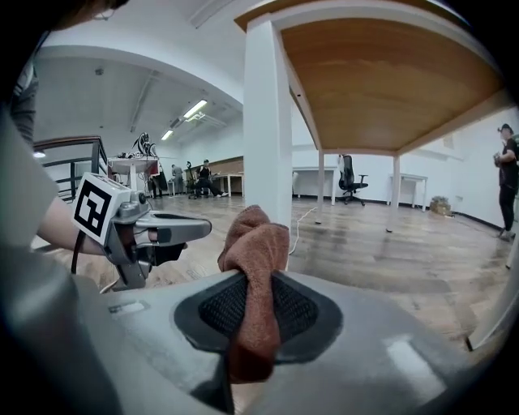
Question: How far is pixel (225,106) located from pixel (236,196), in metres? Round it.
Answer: 3.1 m

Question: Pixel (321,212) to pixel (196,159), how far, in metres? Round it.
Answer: 6.1 m

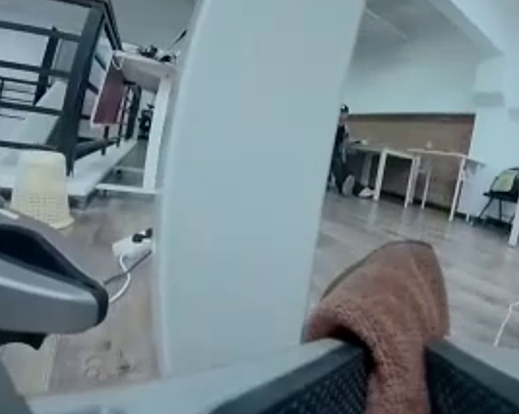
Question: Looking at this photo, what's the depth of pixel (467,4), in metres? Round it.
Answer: 1.9 m

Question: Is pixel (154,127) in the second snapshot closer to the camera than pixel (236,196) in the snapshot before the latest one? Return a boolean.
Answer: true

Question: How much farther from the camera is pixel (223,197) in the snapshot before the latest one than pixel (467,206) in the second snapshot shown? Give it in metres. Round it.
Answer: 0.8 m

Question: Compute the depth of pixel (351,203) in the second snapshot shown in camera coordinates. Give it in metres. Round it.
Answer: 2.9 m

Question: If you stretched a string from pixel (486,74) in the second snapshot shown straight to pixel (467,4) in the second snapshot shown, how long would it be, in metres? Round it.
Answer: 0.9 m

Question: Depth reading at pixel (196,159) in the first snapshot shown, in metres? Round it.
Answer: 5.3 m

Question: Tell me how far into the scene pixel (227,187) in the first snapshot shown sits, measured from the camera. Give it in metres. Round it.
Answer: 4.7 m

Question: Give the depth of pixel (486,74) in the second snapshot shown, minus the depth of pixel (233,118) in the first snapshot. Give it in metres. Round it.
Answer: -1.4 m

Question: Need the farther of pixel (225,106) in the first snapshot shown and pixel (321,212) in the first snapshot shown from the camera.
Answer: pixel (225,106) in the first snapshot shown

